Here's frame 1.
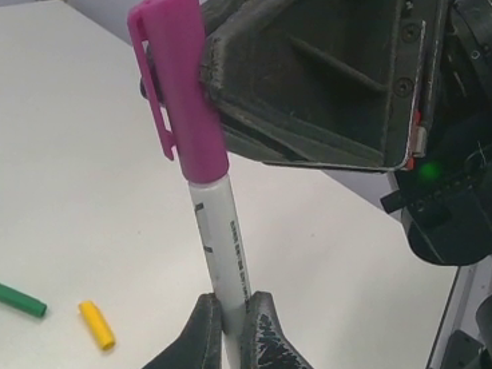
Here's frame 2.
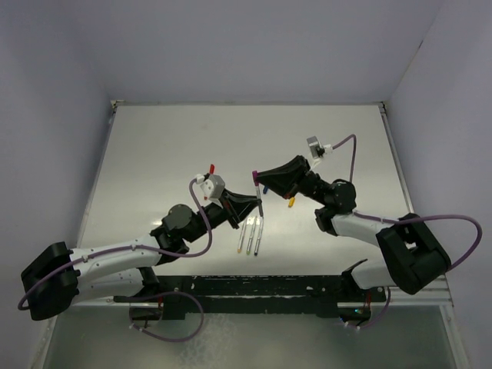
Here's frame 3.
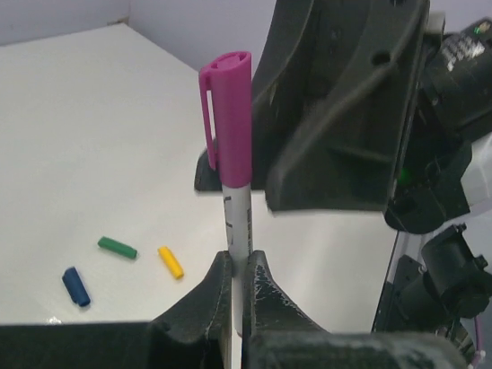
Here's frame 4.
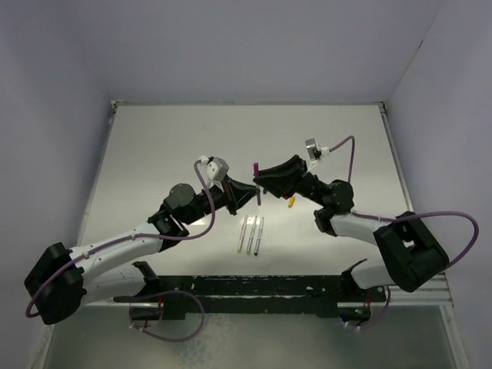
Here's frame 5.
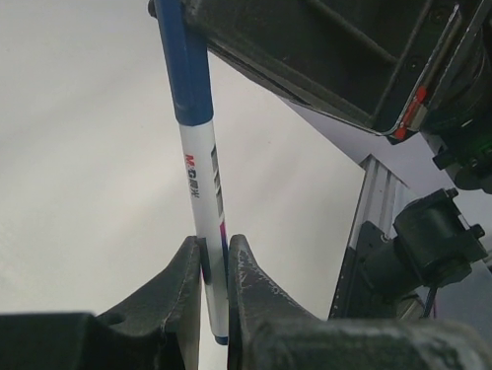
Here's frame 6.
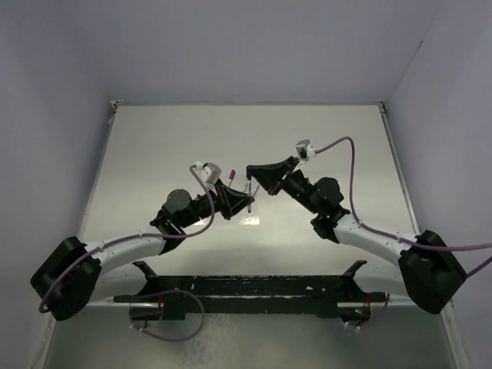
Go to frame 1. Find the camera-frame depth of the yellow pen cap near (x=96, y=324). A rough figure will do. Estimated at 0.39 metres.
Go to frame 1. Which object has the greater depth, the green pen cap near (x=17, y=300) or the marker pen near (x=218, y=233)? The green pen cap, it's more distant.
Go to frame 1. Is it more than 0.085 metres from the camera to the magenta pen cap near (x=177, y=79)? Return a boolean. True
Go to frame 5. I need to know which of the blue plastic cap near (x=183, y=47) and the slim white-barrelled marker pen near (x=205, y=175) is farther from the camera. My answer is the slim white-barrelled marker pen.
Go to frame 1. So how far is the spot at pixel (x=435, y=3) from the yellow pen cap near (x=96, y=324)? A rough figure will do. 0.33 metres
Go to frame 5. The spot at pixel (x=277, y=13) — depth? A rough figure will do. The camera is 0.10 metres from the spot at pixel (x=277, y=13).
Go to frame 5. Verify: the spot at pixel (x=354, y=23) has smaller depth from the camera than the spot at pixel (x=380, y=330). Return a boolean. False
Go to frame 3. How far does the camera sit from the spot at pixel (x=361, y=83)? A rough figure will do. Around 0.13 metres.
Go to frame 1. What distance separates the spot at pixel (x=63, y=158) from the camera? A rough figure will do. 0.54 metres from the camera.
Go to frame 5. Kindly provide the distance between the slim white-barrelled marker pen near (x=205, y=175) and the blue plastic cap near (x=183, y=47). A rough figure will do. About 0.04 metres.
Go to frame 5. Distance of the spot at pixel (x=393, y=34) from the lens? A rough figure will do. Its depth is about 0.13 metres.
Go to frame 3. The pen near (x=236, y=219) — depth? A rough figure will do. About 0.13 metres from the camera.
